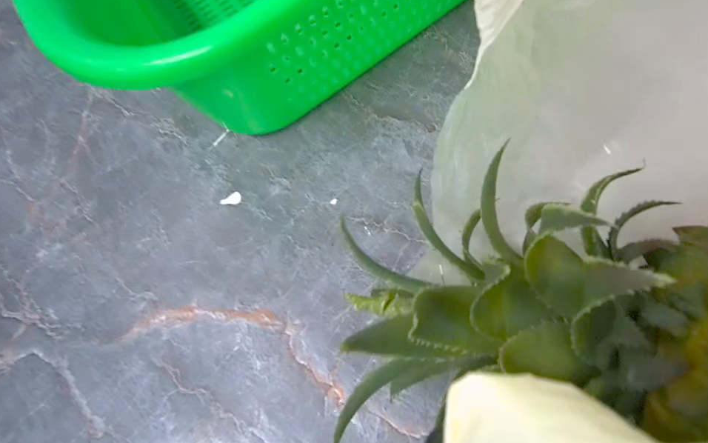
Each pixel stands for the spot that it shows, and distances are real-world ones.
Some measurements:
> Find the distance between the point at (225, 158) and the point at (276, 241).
6.1 cm
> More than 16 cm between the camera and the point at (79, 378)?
yes
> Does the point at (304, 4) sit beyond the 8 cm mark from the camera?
yes
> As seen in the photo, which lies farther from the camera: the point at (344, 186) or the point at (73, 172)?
the point at (73, 172)
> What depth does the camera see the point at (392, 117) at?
27.6 cm
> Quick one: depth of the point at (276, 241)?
26.5 cm
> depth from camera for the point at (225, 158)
29.6 cm
